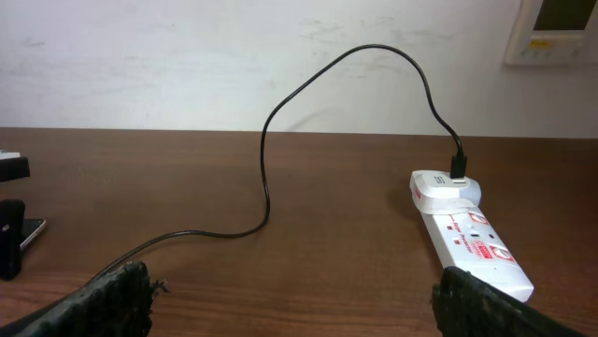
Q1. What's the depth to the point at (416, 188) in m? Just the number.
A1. 0.364

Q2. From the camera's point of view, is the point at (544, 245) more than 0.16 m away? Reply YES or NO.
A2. YES

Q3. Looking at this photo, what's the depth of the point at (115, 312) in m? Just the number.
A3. 0.078

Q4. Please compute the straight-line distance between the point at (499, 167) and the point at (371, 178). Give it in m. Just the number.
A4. 0.223

